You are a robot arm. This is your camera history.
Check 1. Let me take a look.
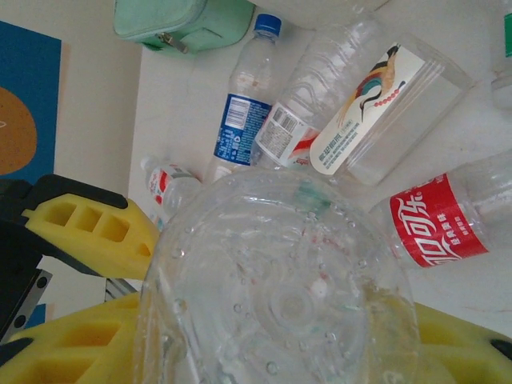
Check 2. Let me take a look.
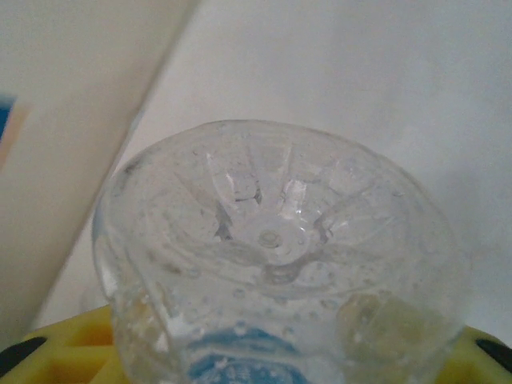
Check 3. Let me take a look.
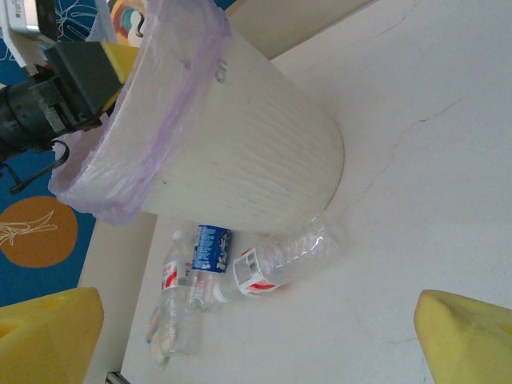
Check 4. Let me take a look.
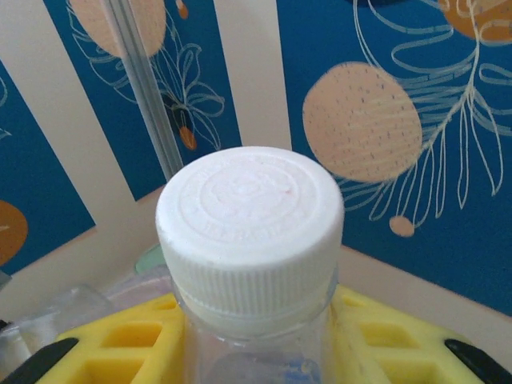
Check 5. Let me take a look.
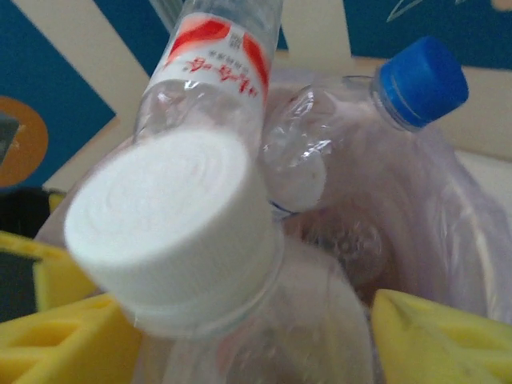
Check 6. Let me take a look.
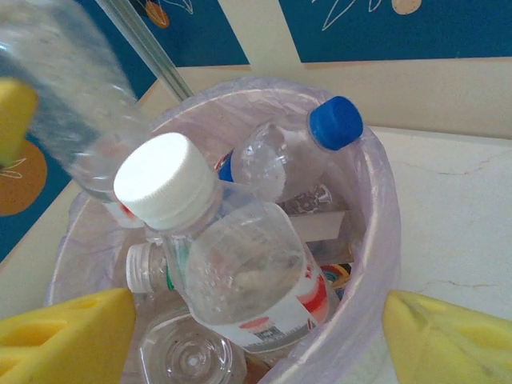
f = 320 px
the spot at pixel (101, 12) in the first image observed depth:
25.2 in
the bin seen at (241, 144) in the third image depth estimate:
13.1 in
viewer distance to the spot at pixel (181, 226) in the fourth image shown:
2.5 in
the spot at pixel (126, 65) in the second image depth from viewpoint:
15.2 in
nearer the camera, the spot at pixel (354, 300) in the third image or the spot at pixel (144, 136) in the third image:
the spot at pixel (144, 136) in the third image
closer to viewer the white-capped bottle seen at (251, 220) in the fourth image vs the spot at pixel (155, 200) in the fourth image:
the white-capped bottle seen at (251, 220) in the fourth image
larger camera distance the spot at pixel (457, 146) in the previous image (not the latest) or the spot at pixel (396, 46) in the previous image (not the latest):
the spot at pixel (457, 146) in the previous image (not the latest)
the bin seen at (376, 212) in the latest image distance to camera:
6.5 in
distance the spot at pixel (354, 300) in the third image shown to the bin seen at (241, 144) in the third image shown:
8.8 in
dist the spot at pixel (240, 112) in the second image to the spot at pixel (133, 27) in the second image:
6.4 in
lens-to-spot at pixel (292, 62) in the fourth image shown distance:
17.3 in
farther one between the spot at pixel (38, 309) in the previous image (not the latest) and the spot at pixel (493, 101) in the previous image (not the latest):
the spot at pixel (493, 101) in the previous image (not the latest)
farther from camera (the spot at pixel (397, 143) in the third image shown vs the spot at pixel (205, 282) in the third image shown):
the spot at pixel (205, 282) in the third image shown
